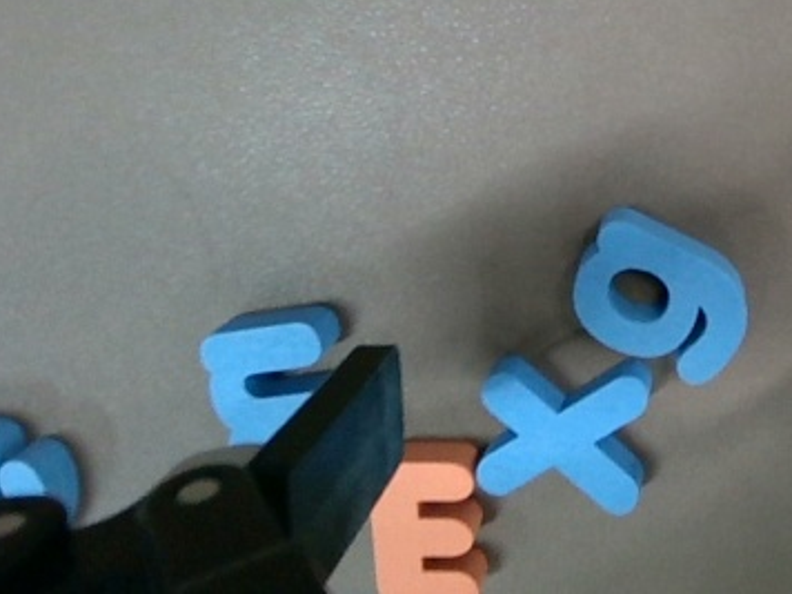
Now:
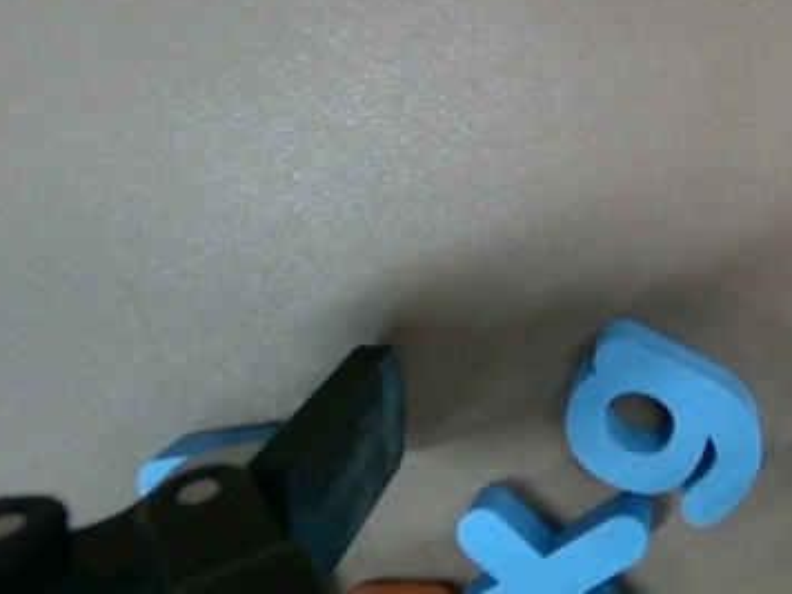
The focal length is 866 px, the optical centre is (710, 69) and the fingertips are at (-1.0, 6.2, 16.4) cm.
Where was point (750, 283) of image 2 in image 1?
[737, 173]
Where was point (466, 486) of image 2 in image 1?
[487, 353]
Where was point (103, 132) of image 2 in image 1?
[152, 47]
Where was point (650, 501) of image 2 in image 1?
[650, 363]
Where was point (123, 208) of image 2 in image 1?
[173, 115]
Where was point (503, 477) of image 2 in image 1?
[520, 345]
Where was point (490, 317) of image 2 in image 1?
[505, 204]
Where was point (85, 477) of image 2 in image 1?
[153, 353]
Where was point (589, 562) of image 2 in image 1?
[597, 416]
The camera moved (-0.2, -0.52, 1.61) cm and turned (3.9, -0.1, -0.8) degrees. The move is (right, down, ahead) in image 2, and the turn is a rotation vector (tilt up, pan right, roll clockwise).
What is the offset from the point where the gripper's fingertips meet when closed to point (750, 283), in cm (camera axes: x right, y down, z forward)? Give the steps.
Same point in image 1: (737, 173)
Lens distortion: small
Without the rotation = (737, 173) rotated by (-3.9, 0.1, 0.8) degrees = (737, 234)
Disparity in y = 234 − 283 = -49 px
Pixels from centre = 234 − 69 = 165 px
Depth = (focal length × move down − pixels from centre × move ahead) / disparity = (866 × (-0.52) − 165 × 1.61) / (-49) = (-450.32 − 265.65) / (-49) = -715.97 / (-49) = 14.6 cm
Right of the camera = (x − centre x) × depth / focal length = (750 − 710) × 14.6 / 866 = 0.7 cm
Down from the camera = (y − centre y) × depth / focal length = (283 − 69) × 14.6 / 866 = 3.6 cm
From the fingertips = (right, down, depth) − fingertips = (0.7, 3.6, 14.6) − (-1.0, 6.2, 16.4) = (1.7, -2.6, -1.8) cm
Between the fingers? no
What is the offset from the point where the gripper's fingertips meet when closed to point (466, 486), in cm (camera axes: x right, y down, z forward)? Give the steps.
Same point in image 1: (487, 353)
Lens distortion: small
Without the rotation = (487, 353) rotated by (-3.9, 0.1, 0.8) degrees = (479, 416)
Disparity in y = 416 − 486 = -70 px
Pixels from centre = 416 − 69 = 347 px
Depth = (focal length × move down − pixels from centre × move ahead) / disparity = (866 × (-0.52) − 347 × 1.61) / (-70) = (-450.32 − 558.67) / (-70) = -1008.99 / (-70) = 14.4 cm
Right of the camera = (x − centre x) × depth / focal length = (466 − 710) × 14.4 / 866 = -4.1 cm
Down from the camera = (y − centre y) × depth / focal length = (486 − 69) × 14.4 / 866 = 6.9 cm
From the fingertips = (right, down, depth) − fingertips = (-4.1, 6.9, 14.4) − (-1.0, 6.2, 16.4) = (-3.1, 0.7, -2.0) cm
Between the fingers? maybe
